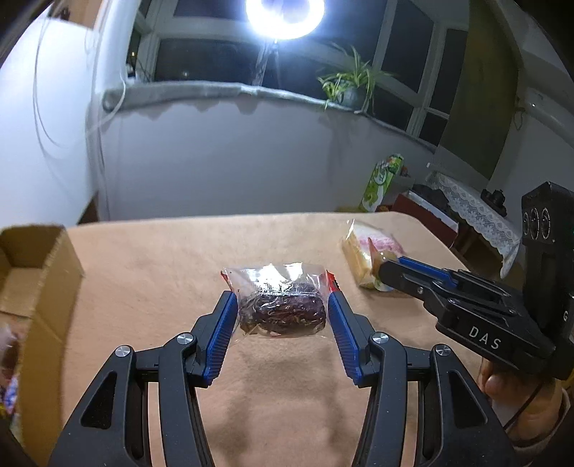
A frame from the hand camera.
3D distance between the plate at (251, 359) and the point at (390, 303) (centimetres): Not found
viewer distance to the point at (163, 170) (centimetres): 59.8
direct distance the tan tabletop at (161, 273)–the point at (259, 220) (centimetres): 17.0
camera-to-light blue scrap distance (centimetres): Not in this picture
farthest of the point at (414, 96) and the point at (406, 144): point at (414, 96)
